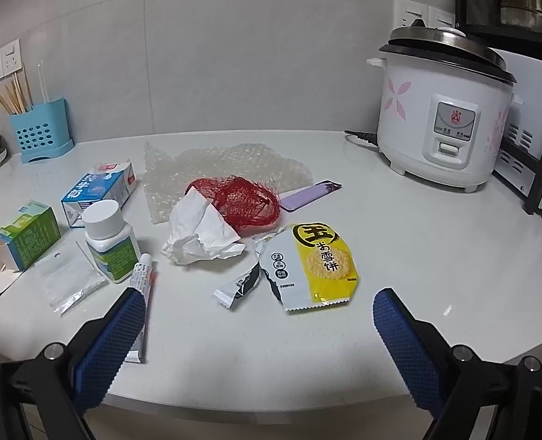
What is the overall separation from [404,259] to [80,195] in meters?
0.370

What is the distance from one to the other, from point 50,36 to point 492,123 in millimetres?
894

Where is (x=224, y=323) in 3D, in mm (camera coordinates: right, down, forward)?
(-36, 80, 209)

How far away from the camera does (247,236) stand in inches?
11.73

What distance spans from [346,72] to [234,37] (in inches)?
9.39

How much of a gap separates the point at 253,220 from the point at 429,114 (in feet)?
0.925

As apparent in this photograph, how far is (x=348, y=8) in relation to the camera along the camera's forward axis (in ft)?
1.453

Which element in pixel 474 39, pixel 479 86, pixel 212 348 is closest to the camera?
pixel 212 348

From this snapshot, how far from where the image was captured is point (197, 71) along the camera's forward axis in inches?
20.36

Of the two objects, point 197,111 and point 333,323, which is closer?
point 333,323

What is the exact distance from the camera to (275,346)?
19.3cm

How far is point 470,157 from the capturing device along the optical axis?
33.6 centimetres

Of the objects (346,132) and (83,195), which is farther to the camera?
(346,132)

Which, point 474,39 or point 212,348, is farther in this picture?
point 474,39

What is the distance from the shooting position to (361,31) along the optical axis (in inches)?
18.53

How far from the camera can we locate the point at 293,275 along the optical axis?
0.737ft

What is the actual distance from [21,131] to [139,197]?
466mm

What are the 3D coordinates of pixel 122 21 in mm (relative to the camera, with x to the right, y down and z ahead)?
(-308, -416, 433)

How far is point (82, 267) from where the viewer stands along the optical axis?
244mm

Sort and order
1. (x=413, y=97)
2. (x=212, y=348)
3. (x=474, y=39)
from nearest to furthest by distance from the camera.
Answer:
(x=212, y=348)
(x=413, y=97)
(x=474, y=39)

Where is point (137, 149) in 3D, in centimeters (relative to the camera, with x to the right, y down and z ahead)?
(-27.0, -14.3, 52.2)

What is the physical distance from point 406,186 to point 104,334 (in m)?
0.425

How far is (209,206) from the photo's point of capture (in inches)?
10.71
